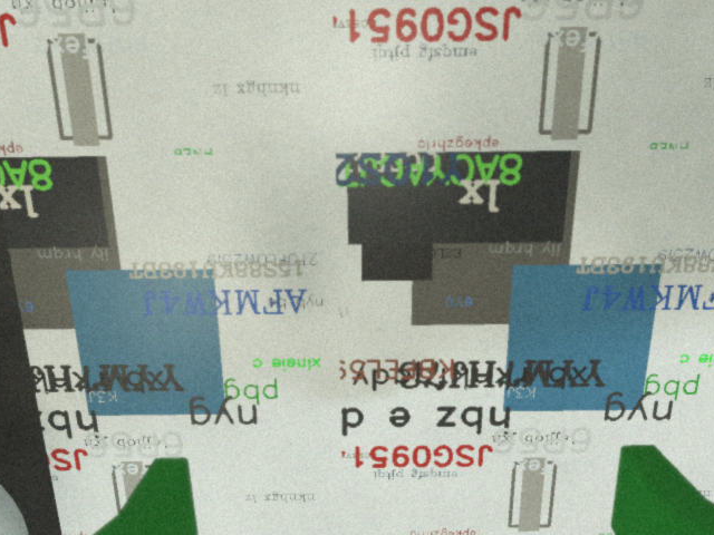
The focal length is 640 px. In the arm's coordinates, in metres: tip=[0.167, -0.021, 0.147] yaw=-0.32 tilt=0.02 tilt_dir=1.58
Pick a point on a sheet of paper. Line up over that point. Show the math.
Sheet of paper: pixel (385, 247)
Spot straight below the gripper: (387, 349)
Gap right in the image ≈ 0.000 m
Gap up in the image ≈ 0.032 m
Image right, in the arm's axes = (cos(yaw), sin(yaw)) = (cos(-0.32), sin(-0.32)) = (0.949, -0.315)
Image up, in the arm's axes = (-sin(yaw), cos(yaw)) = (0.315, 0.949)
Move = gap right × image right + gap up × image up = 0.000 × (0.949, -0.315) + 0.032 × (0.315, 0.949) = (0.010, 0.030) m
Goal = tip + move = (0.167, -0.021) + (0.010, 0.030) = (0.177, 0.009) m
Distance to move = √(0.010² + 0.030²) = 0.032 m
Lined up already (within 0.02 m)? 0.032 ≥ 0.02, so no
